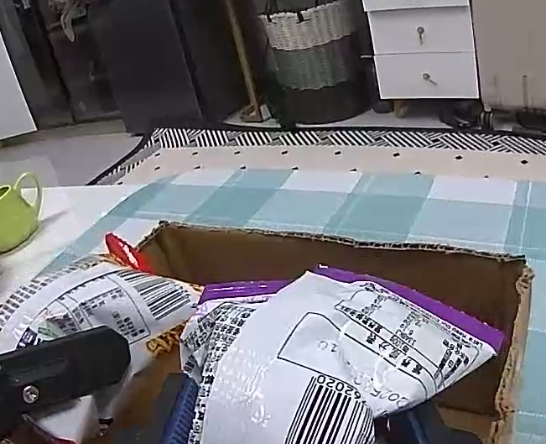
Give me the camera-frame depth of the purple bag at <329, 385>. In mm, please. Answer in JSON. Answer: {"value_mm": 96}
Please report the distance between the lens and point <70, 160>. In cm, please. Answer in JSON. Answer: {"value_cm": 306.5}
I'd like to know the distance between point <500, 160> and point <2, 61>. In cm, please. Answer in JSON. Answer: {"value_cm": 337.6}
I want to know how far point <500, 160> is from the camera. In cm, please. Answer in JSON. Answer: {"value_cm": 174.5}
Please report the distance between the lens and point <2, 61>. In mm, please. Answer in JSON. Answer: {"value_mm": 3311}
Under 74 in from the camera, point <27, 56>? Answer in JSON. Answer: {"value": false}
